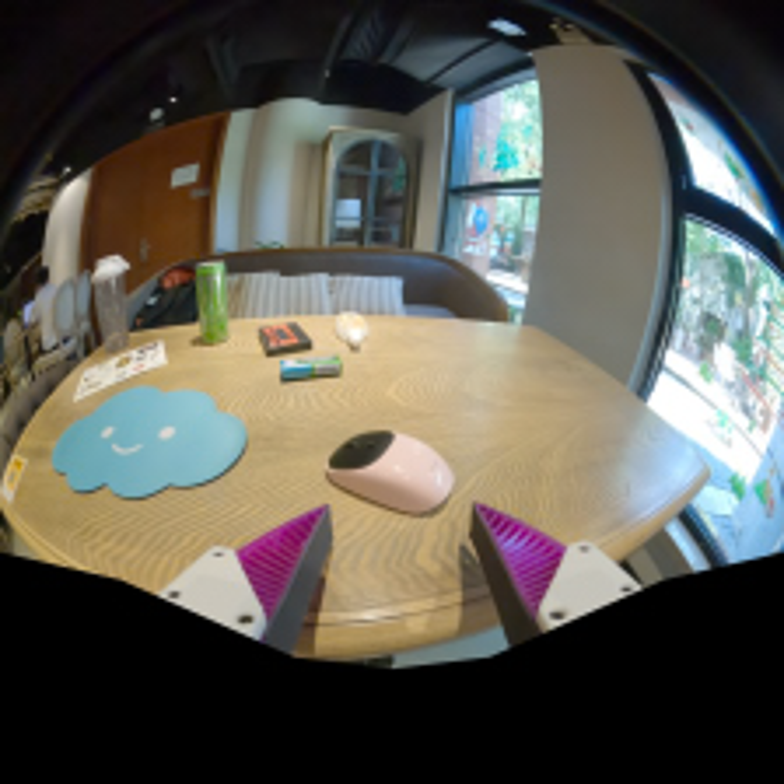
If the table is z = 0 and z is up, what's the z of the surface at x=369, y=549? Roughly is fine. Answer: Its height is 0 millimeters.
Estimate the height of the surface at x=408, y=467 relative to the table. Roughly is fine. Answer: It's 30 millimeters up.
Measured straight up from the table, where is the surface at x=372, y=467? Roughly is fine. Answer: It's 29 millimeters up.
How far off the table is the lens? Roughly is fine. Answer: The camera is at 192 millimeters.
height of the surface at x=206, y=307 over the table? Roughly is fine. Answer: It's 71 millimeters up.
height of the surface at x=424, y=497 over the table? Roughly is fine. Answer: Its height is 16 millimeters.
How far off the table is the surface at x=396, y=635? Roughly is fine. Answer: It's 0 millimeters up.
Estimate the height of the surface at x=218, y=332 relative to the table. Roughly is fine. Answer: Its height is 21 millimeters.
